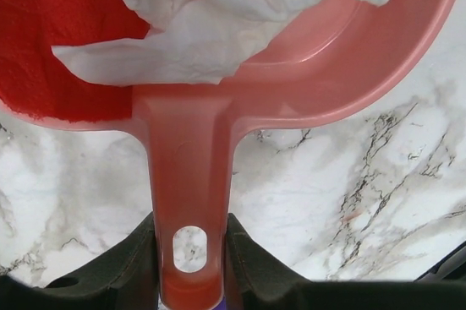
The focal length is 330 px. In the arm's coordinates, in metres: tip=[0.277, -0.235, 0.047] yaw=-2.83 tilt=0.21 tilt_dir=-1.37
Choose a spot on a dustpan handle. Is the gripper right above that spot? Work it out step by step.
Dustpan handle: at (189, 166)
Spot straight below the gripper: (193, 220)
Offset right in the picture ≈ 0.000 m
Offset up in the picture ≈ 0.045 m
Picture right, in the arm's axes = (cos(yaw), sin(yaw)) = (cos(-2.83), sin(-2.83)) = (-0.952, -0.307)
Picture up, in the arm's axes = (-sin(yaw), cos(yaw)) = (0.307, -0.952)
Move = offset right × picture right + offset up × picture up = 0.000 × (-0.952, -0.307) + 0.045 × (0.307, -0.952) = (0.014, -0.043) m
Target = tip + move = (0.277, -0.235) + (0.014, -0.043) = (0.291, -0.278) m
Distance to move = √(0.014² + (-0.043)²) = 0.045 m
Lined up (within 0.02 m)? 0.045 ≥ 0.02, so no
